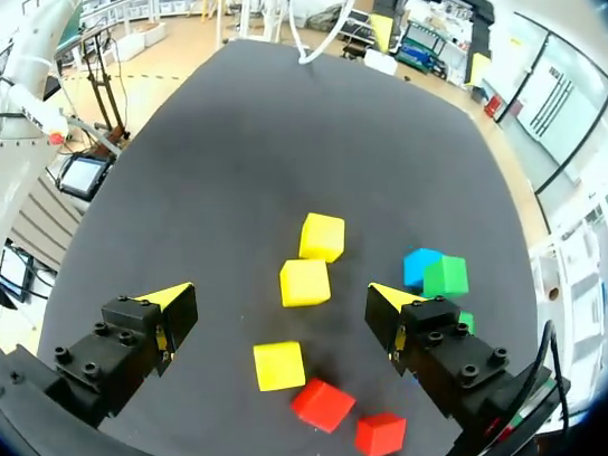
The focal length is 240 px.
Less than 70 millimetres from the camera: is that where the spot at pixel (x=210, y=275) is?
no
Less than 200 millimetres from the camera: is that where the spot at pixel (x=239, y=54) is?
no
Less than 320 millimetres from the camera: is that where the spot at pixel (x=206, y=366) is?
yes
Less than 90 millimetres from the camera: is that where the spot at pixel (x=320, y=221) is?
no
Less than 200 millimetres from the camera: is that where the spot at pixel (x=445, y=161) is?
no
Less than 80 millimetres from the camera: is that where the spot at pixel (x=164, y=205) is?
no
